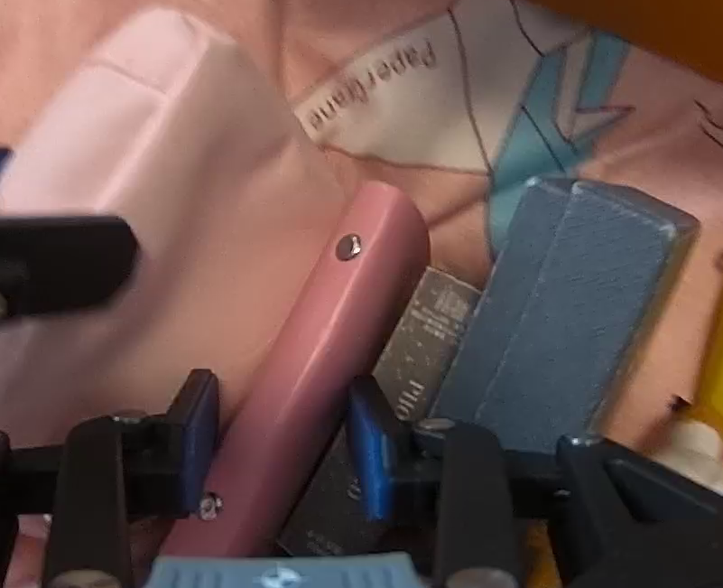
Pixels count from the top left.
what depth is the spot at pixel (x=179, y=336) at
Measure in mm. Number only. 142
I want the one farther from the camera, the spot at pixel (x=263, y=41) or the spot at pixel (x=71, y=391). spot at pixel (x=263, y=41)
Out of the spot at pixel (x=18, y=200) and the spot at pixel (x=592, y=131), which is closer in? spot at pixel (x=18, y=200)
I want to know how far the spot at pixel (x=69, y=553) is from the camera. Measure in mm. Number only. 61
From the camera, how far is the spot at pixel (x=396, y=235)? Measure in mm. Number only. 149
Please estimate how far the spot at pixel (x=263, y=41) lies from the spot at pixel (x=18, y=200). Measure in mm. Number only. 87
How far would I have to move to get from the spot at pixel (x=179, y=336) to the spot at pixel (x=71, y=391) in a straight line? Measure in mm. Number only. 26
From the spot at pixel (x=69, y=553), how far is the spot at pixel (x=592, y=131)? Measure in mm. Number only. 180
